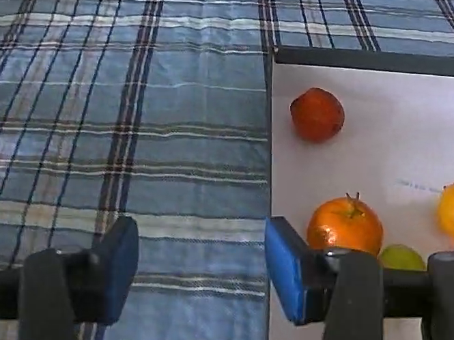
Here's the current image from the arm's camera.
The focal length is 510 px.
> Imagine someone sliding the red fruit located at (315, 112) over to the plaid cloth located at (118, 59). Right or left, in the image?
Left.
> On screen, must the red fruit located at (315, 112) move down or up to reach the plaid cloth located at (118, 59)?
Up.
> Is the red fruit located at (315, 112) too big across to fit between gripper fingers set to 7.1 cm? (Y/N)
N.
